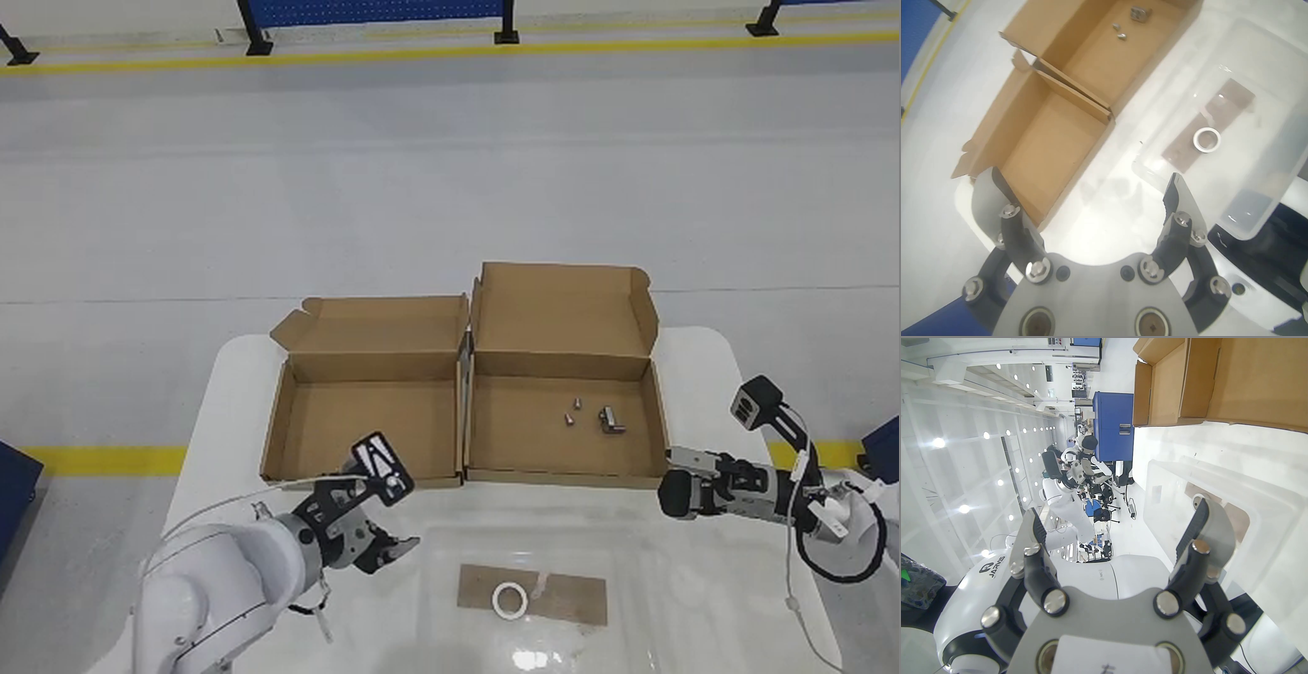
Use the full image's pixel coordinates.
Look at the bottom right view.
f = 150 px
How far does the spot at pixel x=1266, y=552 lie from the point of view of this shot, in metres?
Close to 0.23 meters.
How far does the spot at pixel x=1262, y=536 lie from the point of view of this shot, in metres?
Close to 0.24 meters.
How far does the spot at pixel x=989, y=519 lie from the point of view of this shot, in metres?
Close to 4.34 meters.
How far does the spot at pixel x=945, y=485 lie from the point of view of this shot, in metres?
Close to 3.11 meters.
